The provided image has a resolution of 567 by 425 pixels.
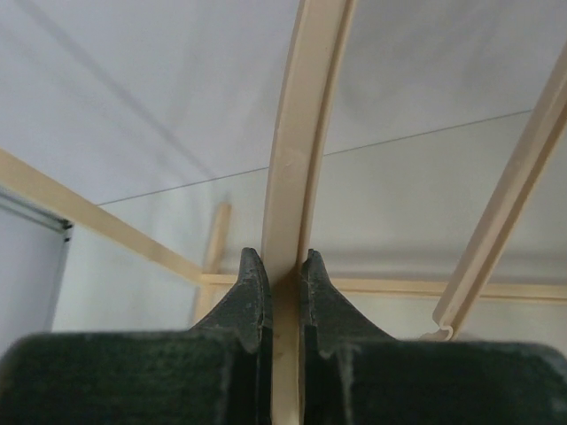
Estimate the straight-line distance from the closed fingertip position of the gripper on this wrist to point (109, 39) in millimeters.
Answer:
391

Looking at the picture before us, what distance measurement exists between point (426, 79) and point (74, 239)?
0.700 meters

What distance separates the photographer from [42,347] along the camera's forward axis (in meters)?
0.034

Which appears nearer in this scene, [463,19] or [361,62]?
[463,19]

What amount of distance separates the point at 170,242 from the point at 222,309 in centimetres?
61.9

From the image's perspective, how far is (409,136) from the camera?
60.0cm

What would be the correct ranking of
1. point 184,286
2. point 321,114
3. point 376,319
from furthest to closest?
point 184,286
point 376,319
point 321,114

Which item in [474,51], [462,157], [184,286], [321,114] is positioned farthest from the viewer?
[184,286]

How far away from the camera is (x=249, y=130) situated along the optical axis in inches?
22.54

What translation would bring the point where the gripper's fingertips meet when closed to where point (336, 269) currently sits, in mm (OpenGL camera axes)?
(75, -66, -407)

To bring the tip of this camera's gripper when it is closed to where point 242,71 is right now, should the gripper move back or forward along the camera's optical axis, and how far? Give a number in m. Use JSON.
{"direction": "forward", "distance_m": 0.319}

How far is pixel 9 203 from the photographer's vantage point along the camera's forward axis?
723mm

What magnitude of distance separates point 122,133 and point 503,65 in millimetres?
529

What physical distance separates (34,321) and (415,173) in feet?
2.480

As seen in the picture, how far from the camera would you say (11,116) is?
0.530m

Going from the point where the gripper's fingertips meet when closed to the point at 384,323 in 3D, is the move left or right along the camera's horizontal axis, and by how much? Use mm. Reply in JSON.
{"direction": "right", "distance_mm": 131}

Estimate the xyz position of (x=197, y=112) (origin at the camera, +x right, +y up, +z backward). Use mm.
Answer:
(-120, 140, -533)

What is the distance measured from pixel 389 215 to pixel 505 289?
0.179 meters

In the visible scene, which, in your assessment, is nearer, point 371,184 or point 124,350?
point 124,350

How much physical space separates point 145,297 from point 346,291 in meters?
0.345

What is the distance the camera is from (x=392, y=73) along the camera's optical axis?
1.565ft

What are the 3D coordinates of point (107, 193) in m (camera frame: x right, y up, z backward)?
(-0.334, 0.036, -0.733)

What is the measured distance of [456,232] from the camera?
518 millimetres

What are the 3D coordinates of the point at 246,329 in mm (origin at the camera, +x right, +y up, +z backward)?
(-7, -23, -75)

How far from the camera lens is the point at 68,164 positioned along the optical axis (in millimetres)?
642

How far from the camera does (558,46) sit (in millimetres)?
445

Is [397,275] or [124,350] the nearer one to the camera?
[124,350]
